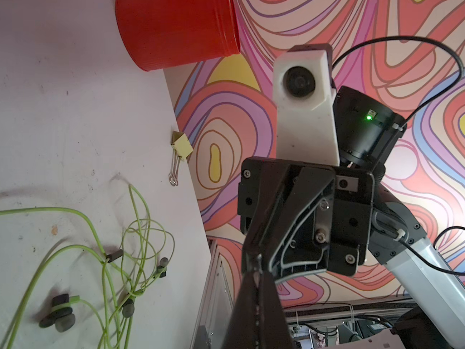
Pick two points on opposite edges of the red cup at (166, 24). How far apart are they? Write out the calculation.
True size ≈ 15.8 cm
Edge pixels: (120, 35), (234, 10)
Size in the image = √((234 − 120)² + (35 − 10)²) = 117 px
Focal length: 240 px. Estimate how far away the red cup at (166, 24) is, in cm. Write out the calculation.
Distance = focal length × true size / size in the image = 240 × 15.8 / 117 = 32.4 cm
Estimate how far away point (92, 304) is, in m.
0.222
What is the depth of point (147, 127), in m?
0.366
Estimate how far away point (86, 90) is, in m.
0.249
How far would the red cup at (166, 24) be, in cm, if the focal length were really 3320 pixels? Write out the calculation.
Distance = focal length × true size / size in the image = 3320 × 15.8 / 117 = 448.3 cm
